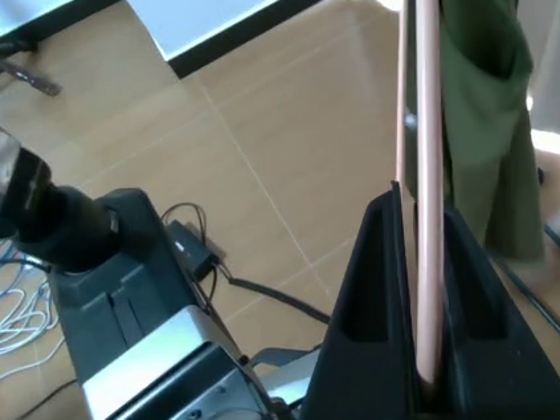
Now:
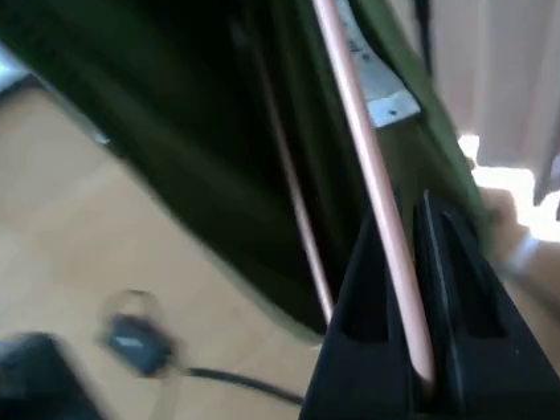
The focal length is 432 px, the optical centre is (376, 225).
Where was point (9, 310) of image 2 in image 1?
hidden
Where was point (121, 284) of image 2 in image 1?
[177, 196]
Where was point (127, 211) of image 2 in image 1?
[189, 131]
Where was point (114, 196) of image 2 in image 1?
[178, 116]
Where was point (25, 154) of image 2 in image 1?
[99, 67]
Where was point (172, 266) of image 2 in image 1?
[226, 186]
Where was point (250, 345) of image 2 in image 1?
[291, 266]
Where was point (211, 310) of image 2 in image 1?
[257, 230]
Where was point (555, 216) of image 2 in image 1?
out of view
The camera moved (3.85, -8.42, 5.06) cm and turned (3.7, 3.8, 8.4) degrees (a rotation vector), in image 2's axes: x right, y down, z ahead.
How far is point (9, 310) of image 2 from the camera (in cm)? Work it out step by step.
Same point in image 1: hidden, so can't triangulate
Depth ≈ 139.0 cm
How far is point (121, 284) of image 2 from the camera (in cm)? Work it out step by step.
Same point in image 1: (177, 196)
Lens distortion: small
Corrected for the turn = (177, 196) rotated by (-3.7, -3.8, -8.4) degrees = (141, 256)
Disparity in y = 256 − 284 = -28 px
Pixels from centre = 256 − 225 = 31 px
Depth = (focal length × move down − pixels from centre × move ahead) ÷ disparity = (432 × (-8.42) − 31 × 5.06) ÷ (-28) = (-3637.44 − 156.86) ÷ (-28) = -3794.3 ÷ (-28) = 135.5 cm
